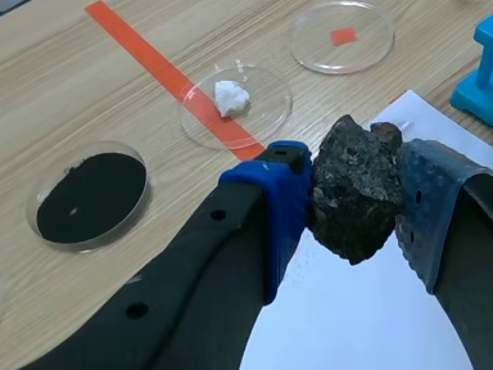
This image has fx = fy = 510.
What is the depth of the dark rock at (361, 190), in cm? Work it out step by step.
Actual size ~ 2.1 cm
Endpoints: (313, 186), (402, 194)
Apparent size = sqrt((402 - 313)**2 + (194 - 186)**2) = 89 px
Distance = focal length * actual size / apparent size = 510 * 2.1 / 89 = 12.0 cm
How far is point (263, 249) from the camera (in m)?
0.108
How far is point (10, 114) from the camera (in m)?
0.433
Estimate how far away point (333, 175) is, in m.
0.116
